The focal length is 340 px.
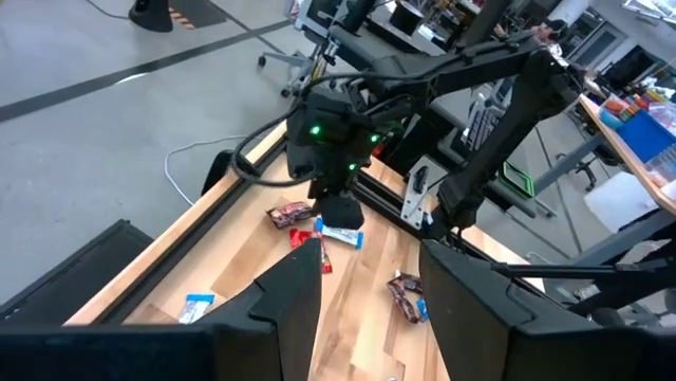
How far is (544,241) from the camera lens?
2865 millimetres

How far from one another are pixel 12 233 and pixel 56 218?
0.12m

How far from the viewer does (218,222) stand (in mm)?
517

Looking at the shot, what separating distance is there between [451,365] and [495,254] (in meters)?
0.84

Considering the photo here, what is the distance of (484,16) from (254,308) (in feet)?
3.28

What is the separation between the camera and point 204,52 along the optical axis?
235.5cm

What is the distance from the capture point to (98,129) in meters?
1.53

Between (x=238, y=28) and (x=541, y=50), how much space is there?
2890 mm

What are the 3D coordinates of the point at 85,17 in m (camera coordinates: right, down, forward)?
(-1.509, -1.040, 1.995)

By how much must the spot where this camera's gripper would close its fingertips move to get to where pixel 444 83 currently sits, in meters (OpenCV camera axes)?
(0.118, -0.156, 0.313)

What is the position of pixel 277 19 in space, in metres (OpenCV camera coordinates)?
(-0.624, -1.707, 3.335)

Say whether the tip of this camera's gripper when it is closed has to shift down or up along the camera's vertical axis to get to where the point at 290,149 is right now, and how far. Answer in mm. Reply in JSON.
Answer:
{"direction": "up", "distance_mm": 82}

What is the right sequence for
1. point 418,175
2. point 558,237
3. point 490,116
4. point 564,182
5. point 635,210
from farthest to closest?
point 564,182, point 635,210, point 558,237, point 490,116, point 418,175

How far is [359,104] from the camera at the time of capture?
0.42 m

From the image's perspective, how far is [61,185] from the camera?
1.28 metres

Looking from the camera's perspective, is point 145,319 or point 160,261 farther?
point 160,261

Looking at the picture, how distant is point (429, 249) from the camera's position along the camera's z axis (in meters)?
0.10

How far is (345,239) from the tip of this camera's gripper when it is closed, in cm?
51.3

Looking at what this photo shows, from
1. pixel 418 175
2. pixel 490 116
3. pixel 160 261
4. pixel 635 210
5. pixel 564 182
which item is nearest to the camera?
pixel 160 261

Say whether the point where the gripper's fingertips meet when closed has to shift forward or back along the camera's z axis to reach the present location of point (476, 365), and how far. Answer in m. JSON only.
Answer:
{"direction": "back", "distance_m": 0.039}

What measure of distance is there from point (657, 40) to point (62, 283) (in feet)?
17.89

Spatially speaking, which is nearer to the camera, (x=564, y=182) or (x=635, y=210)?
(x=635, y=210)

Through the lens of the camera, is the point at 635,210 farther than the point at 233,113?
Yes

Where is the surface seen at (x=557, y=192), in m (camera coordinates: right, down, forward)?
(2.433, -0.022, 3.820)

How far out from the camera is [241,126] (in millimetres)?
2011

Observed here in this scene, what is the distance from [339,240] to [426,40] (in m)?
0.90

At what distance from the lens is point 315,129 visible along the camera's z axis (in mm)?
421
